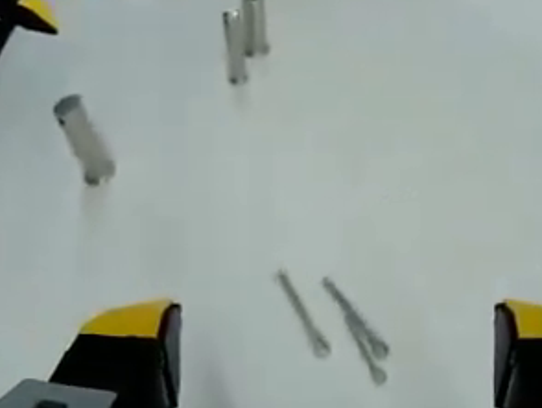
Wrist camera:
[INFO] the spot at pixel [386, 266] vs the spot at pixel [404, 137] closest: The spot at pixel [386, 266].
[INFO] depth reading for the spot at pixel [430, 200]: 234 millimeters.
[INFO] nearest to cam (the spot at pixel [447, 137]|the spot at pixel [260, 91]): The spot at pixel [447, 137].
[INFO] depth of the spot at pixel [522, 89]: 291 millimeters.
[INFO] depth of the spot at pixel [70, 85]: 331 millimeters.
